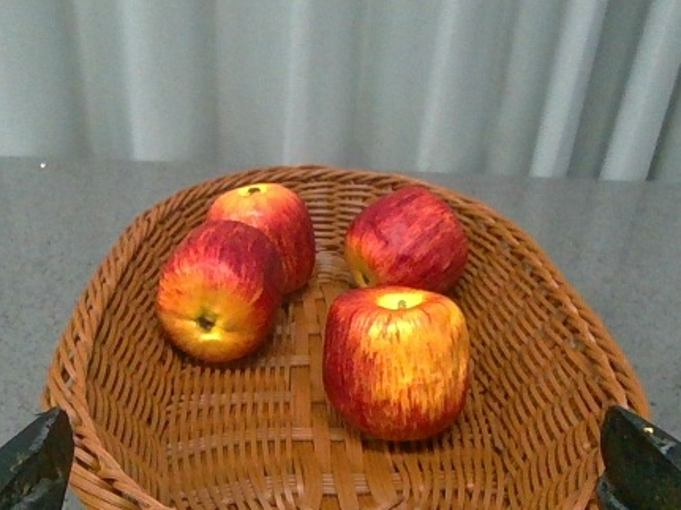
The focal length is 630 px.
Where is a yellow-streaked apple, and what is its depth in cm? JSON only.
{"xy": [267, 206], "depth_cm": 37.2}
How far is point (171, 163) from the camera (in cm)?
66.8
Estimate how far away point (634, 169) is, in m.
0.653
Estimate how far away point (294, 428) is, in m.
0.302
